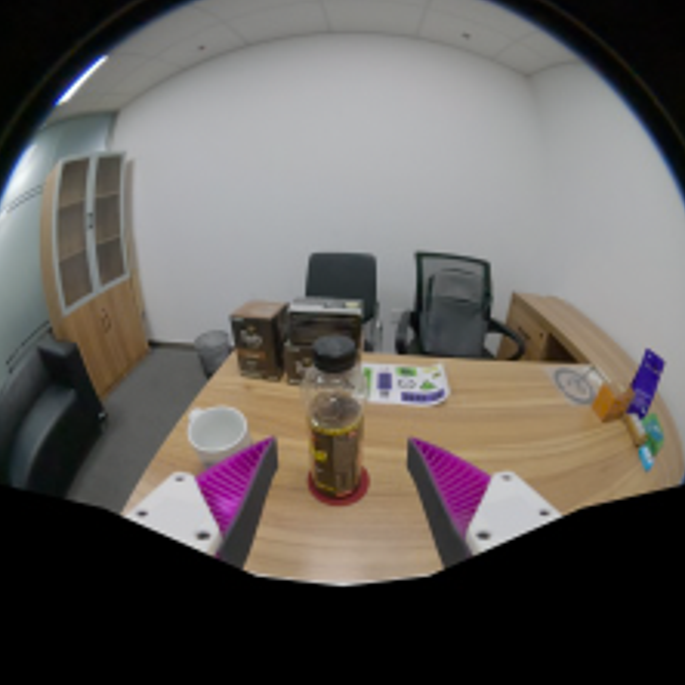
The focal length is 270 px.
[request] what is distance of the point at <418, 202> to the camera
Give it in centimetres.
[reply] 144.0
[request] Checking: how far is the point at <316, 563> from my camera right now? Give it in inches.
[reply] 9.5
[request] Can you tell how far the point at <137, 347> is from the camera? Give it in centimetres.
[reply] 186.1
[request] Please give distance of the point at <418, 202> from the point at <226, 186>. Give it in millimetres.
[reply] 1253
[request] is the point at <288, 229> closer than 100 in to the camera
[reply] Yep.
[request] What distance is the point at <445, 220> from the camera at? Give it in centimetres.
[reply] 147.0
